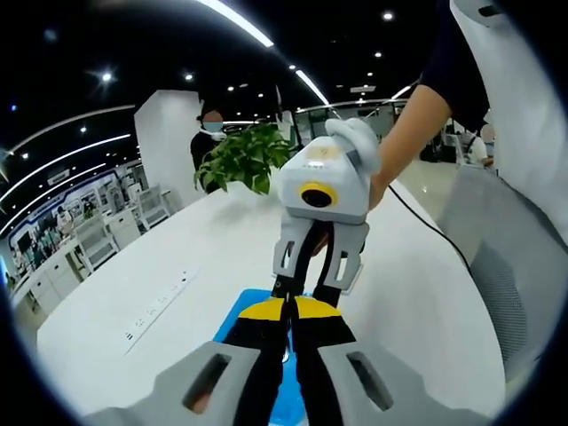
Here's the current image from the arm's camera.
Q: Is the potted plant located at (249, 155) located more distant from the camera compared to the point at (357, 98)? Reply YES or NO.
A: NO
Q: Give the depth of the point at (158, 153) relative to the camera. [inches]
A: 102.9
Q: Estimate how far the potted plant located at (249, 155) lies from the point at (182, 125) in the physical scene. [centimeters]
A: 315.6
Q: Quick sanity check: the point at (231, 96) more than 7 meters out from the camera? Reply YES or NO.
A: NO
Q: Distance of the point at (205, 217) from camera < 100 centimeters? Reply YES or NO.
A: YES
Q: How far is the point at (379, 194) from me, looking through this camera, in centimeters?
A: 20.4
